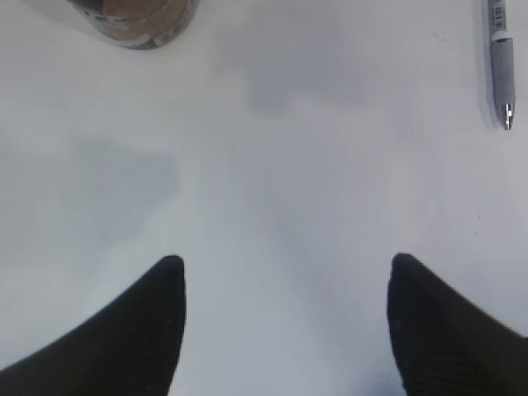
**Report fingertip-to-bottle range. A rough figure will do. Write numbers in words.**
fourteen centimetres

